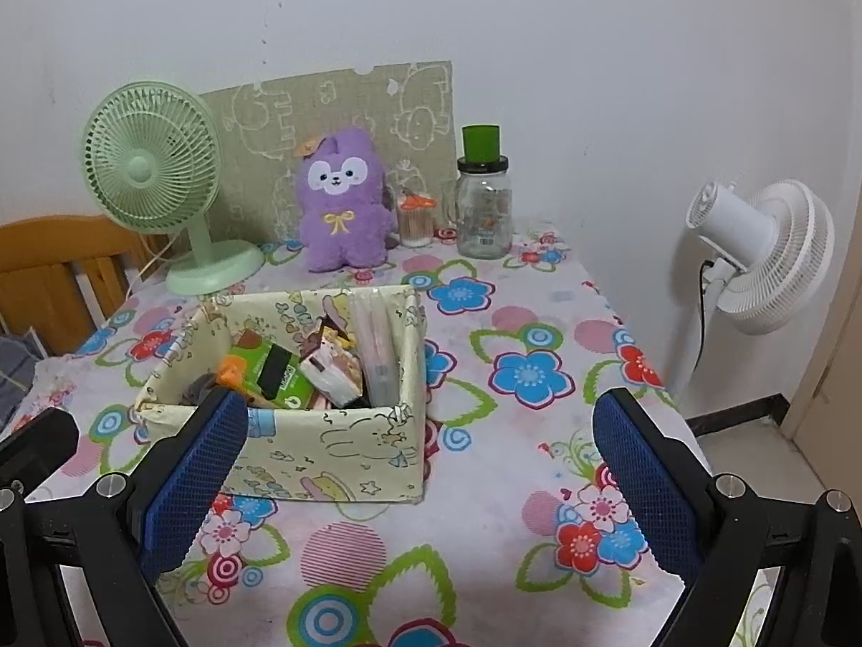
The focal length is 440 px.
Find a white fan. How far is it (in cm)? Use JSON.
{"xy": [774, 238], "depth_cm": 55.8}
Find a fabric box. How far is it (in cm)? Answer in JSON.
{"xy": [337, 455], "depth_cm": 25.5}
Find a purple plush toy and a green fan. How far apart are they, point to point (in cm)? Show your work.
Purple plush toy: pixel (345, 225), depth ≈ 61.7 cm
Green fan: pixel (150, 160), depth ≈ 47.3 cm
Offset across the image ≈ 24.8 cm
Depth offset = 61.7 - 47.3 = 14.4 cm
Total distance = √(offset across the image² + depth offset²) = √(24.8² + 14.4²) = 28.7 cm
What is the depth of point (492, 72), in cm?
65.4
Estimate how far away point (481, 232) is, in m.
0.619
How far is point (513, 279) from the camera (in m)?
0.573
